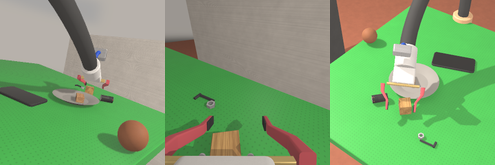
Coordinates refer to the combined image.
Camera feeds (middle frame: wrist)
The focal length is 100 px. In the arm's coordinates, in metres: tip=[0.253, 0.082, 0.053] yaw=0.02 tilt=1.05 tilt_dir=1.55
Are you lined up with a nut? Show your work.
Nut: pixel (210, 103)
Going straight down, the gripper lands at: (237, 133)
Gap right in the image ≈ -0.068 m
Gap up in the image ≈ 0.063 m
Image right, in the arm's axes = (cos(yaw), sin(yaw)) = (cos(0.02), sin(0.02)) = (1.000, 0.020)
Image up, in the arm's axes = (-sin(yaw), cos(yaw)) = (-0.020, 1.000)
Move = gap right * image right + gap up * image up = -0.068 * (1.000, 0.020) + 0.063 * (-0.020, 1.000) = (-0.069, 0.062) m
Target = tip + move = (0.253, 0.082) + (-0.069, 0.062) = (0.184, 0.144) m
Length of the move = sqrt((-0.069)^2 + 0.062^2) = 0.093 m
Lined up (within 0.02 m)? 0.093 >= 0.02, so no
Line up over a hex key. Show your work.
Hex key: pixel (203, 96)
Going straight down, the gripper lands at: (237, 133)
Gap right in the image ≈ -0.089 m
Gap up in the image ≈ 0.082 m
Image right, in the arm's axes = (cos(yaw), sin(yaw)) = (cos(0.02), sin(0.02)) = (1.000, 0.020)
Image up, in the arm's axes = (-sin(yaw), cos(yaw)) = (-0.020, 1.000)
Move = gap right * image right + gap up * image up = -0.089 * (1.000, 0.020) + 0.082 * (-0.020, 1.000) = (-0.091, 0.080) m
Target = tip + move = (0.253, 0.082) + (-0.091, 0.080) = (0.162, 0.162) m
Length of the move = sqrt((-0.091)^2 + 0.080^2) = 0.121 m
Lined up before moving (within 0.02 m)? 0.121 >= 0.02, so no
